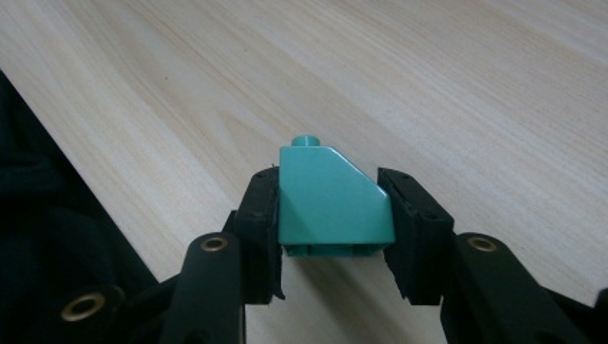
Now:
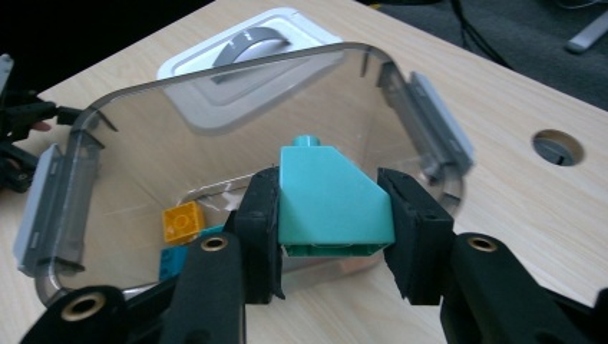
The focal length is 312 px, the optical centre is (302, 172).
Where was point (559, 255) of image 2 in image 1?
out of view
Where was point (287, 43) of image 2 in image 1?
out of view
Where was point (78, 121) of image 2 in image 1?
moved
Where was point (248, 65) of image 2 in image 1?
out of view
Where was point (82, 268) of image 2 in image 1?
out of view
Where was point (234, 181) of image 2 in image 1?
out of view
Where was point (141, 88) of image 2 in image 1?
out of view
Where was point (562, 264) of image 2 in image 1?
out of view
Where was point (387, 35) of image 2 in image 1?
out of view
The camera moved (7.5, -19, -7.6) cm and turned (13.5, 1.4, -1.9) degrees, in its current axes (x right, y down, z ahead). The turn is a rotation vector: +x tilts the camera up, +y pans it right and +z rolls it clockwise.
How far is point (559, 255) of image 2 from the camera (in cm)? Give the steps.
Same point in image 1: out of view, so can't triangulate
Depth by eye ≈ 27.1 cm
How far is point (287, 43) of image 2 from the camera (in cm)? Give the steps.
Same point in image 1: out of view, so can't triangulate
Depth by eye ≈ 45.0 cm
